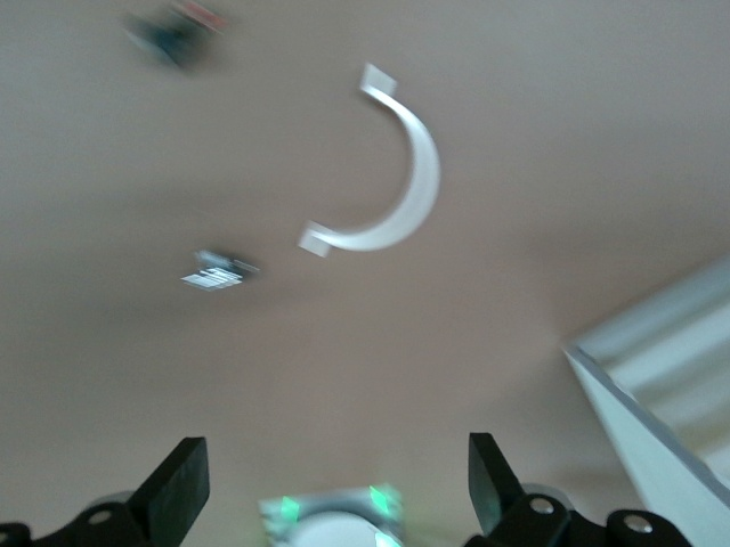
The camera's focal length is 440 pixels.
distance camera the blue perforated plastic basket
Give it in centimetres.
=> I can't answer that: there isn't a blue perforated plastic basket in the photo.
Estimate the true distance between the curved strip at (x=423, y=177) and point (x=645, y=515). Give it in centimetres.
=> 40.2 centimetres
